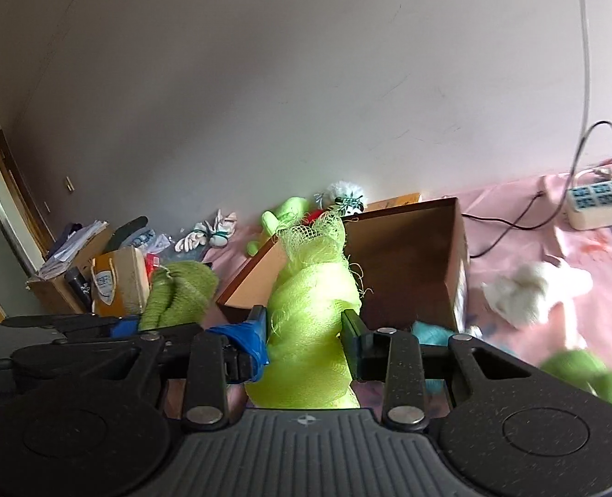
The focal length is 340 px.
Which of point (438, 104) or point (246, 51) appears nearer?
point (438, 104)

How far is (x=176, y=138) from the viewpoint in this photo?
98.0 cm

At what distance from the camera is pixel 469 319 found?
39.3 centimetres

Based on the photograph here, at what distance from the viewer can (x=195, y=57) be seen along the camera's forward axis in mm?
793

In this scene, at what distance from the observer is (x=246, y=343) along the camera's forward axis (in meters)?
0.103

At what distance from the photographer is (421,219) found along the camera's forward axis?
0.496 m

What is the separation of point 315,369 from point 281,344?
0.016 m

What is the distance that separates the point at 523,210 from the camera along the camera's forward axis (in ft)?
1.733

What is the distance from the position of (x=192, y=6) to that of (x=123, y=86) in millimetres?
423

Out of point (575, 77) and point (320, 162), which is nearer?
point (575, 77)

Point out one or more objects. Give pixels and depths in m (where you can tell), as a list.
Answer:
- yellow net [313,300]
- white toy [534,290]: 0.307 m

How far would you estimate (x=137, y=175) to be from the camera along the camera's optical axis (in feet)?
3.824

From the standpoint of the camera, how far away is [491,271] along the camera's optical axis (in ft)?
1.467

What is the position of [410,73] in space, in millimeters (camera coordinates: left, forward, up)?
(-211, 610, 353)

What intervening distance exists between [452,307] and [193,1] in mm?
911

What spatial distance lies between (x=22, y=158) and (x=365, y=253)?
7.793 ft

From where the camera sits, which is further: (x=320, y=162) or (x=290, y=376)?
(x=320, y=162)

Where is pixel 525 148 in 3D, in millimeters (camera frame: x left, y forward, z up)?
(-450, 581, 199)
